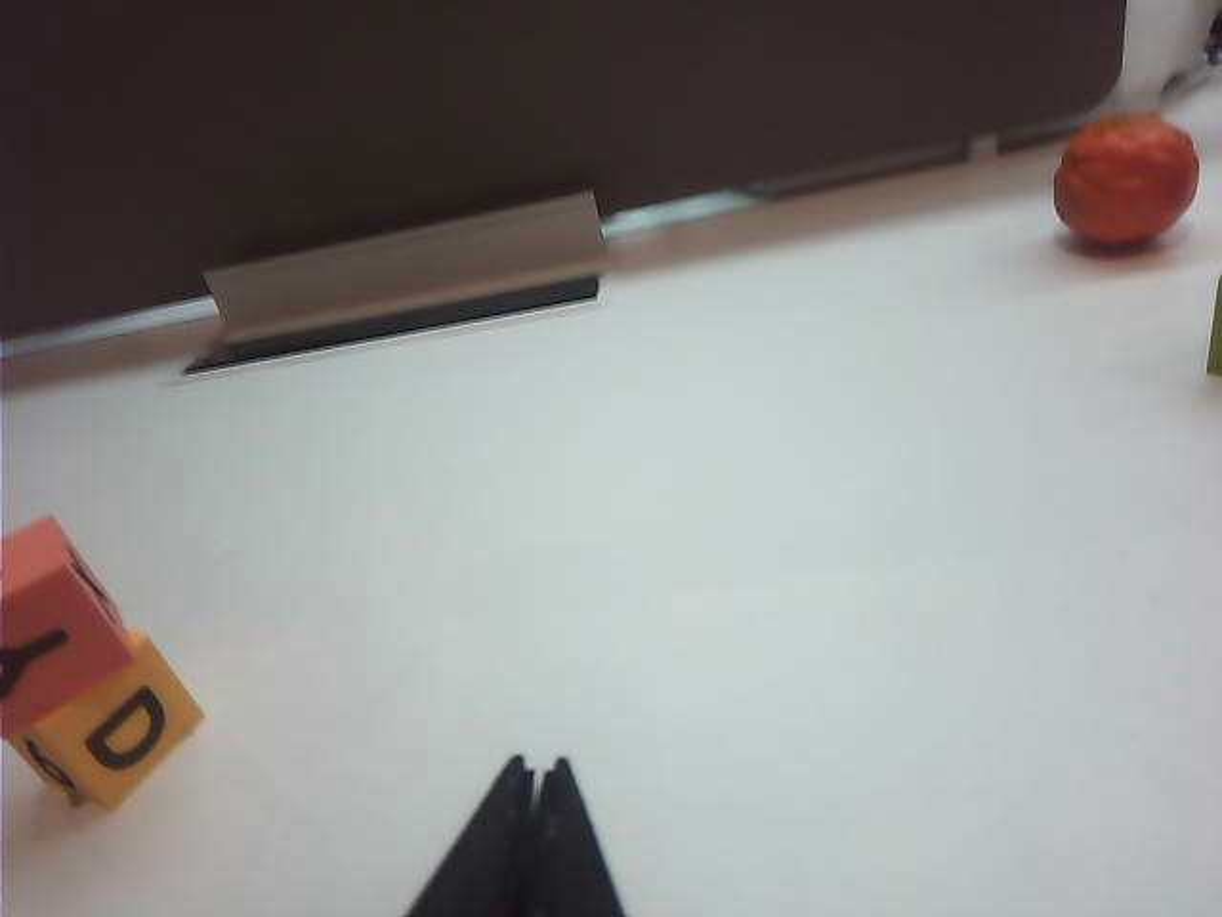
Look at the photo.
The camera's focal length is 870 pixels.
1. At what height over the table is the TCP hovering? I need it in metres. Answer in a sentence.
I'd estimate 0.175 m.
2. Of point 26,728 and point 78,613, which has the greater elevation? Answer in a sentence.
It's point 78,613.
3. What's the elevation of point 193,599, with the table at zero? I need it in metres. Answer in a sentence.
It's 0.000 m up.
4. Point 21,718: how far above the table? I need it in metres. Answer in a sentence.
Its height is 0.056 m.
